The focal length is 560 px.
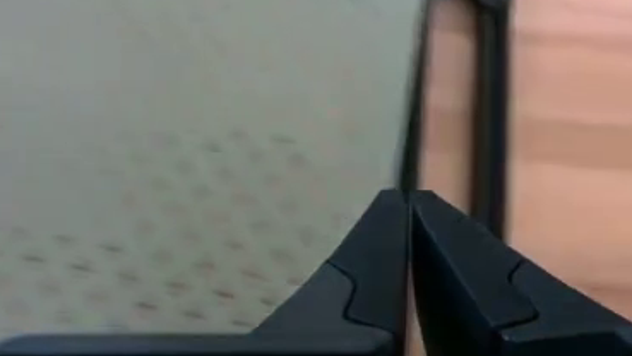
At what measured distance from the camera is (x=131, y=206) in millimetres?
203

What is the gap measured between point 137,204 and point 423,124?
0.699 feet

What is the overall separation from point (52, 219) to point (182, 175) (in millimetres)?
45

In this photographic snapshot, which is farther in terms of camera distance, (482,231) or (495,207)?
(495,207)

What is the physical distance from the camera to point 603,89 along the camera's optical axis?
1.216 ft

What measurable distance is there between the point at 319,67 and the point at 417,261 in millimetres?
132

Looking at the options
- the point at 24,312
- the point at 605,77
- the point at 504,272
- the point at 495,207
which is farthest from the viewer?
the point at 605,77

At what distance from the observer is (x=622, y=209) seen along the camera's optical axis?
35.3 centimetres

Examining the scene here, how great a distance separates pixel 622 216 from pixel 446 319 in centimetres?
32.7

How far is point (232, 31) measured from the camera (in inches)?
8.39

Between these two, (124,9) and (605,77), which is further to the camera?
(605,77)

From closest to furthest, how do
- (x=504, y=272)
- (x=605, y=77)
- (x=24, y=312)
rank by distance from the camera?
(x=504, y=272) < (x=24, y=312) < (x=605, y=77)

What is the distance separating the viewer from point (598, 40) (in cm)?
37.9

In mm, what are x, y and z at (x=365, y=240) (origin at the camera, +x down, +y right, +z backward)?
(9, 7, -82)

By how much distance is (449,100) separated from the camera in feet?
1.20

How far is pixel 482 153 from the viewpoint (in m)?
0.35

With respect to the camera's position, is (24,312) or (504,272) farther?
(24,312)

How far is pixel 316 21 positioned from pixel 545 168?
217mm

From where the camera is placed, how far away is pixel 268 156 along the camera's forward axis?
0.21 m

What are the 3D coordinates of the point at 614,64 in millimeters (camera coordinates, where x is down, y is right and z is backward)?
(-81, 213, -375)

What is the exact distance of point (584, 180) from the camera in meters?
0.36

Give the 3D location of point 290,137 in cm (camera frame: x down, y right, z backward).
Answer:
(-1.5, -0.9, -20.7)
